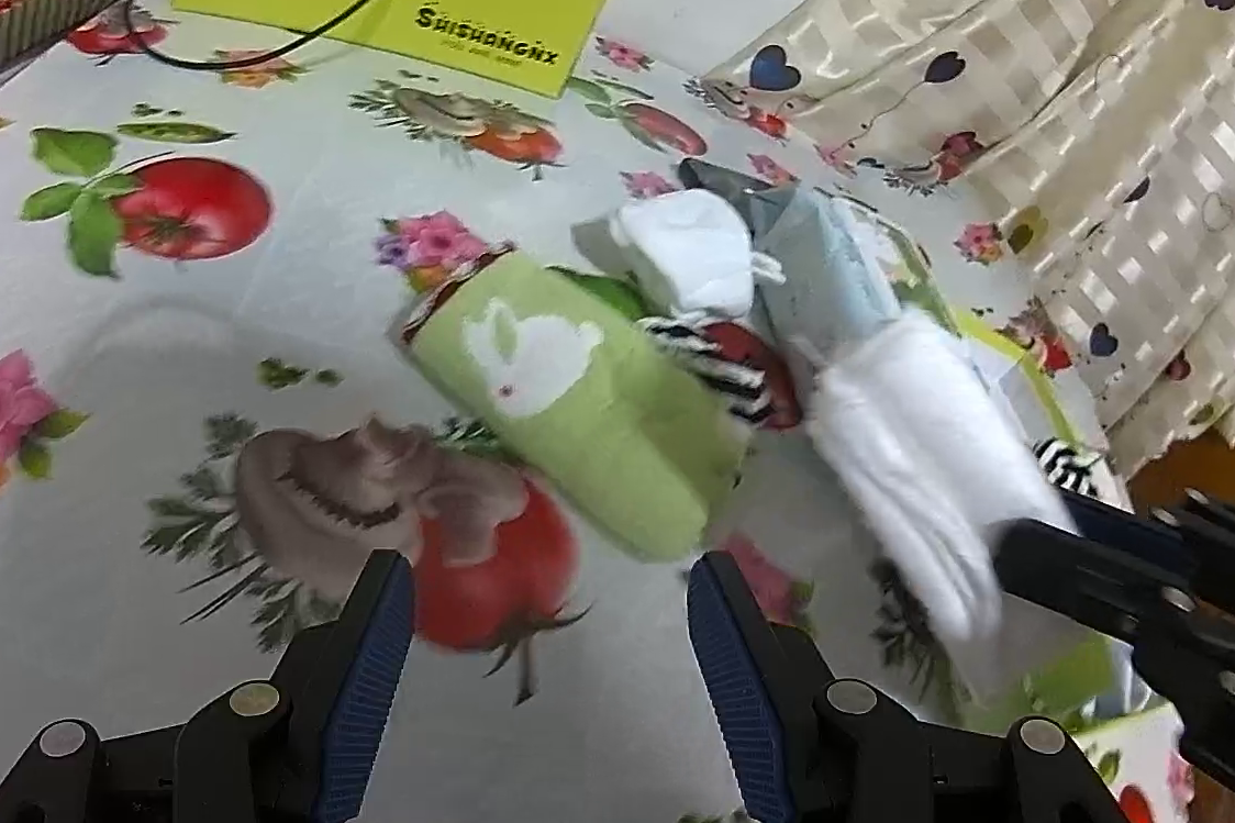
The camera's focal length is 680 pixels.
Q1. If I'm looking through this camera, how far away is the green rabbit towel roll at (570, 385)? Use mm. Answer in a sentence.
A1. The green rabbit towel roll at (570, 385) lies at roughly 205 mm from the camera.

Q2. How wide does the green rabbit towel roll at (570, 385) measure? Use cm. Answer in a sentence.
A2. The breadth of the green rabbit towel roll at (570, 385) is about 5.6 cm.

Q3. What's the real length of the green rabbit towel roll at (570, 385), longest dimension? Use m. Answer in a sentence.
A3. In the real world, the longest dimension of the green rabbit towel roll at (570, 385) is about 0.108 m.

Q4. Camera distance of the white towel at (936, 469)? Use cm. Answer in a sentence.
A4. The white towel at (936, 469) lies at roughly 13.4 cm from the camera.

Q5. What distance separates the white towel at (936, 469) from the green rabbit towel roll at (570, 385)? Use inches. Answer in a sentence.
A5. The straight-line distance between the white towel at (936, 469) and the green rabbit towel roll at (570, 385) is 4.3 in.

